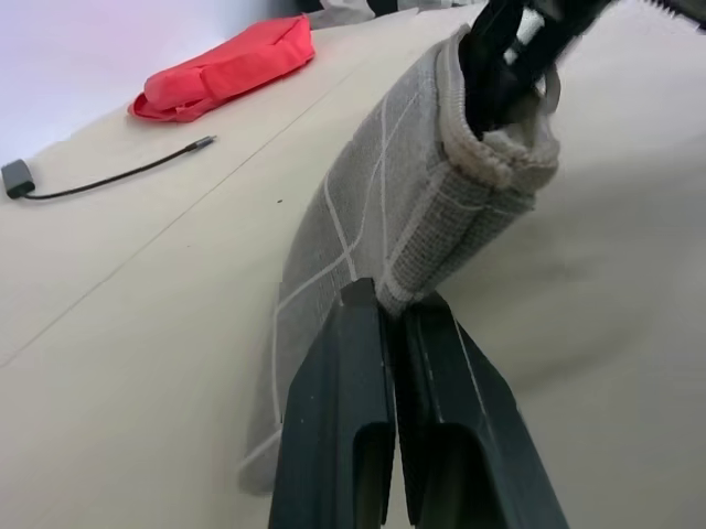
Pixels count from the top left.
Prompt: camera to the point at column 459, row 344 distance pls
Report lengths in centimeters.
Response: 6.7

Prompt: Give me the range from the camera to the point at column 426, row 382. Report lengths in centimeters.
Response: 6.3

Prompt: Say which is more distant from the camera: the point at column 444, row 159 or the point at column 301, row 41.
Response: point at column 301, row 41

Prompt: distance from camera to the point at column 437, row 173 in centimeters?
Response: 6.2

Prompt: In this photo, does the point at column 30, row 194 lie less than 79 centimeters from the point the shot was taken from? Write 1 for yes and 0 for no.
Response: 1

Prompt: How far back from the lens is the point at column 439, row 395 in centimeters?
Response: 6.1

